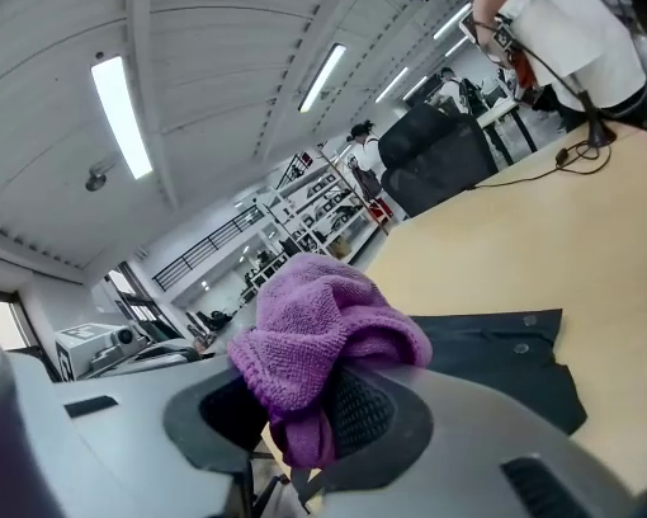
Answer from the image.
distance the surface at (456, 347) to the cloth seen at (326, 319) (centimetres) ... 28
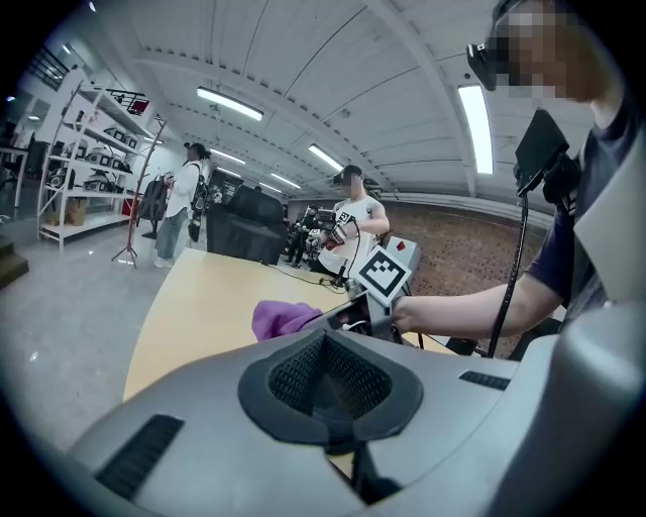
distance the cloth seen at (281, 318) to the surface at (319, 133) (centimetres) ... 300
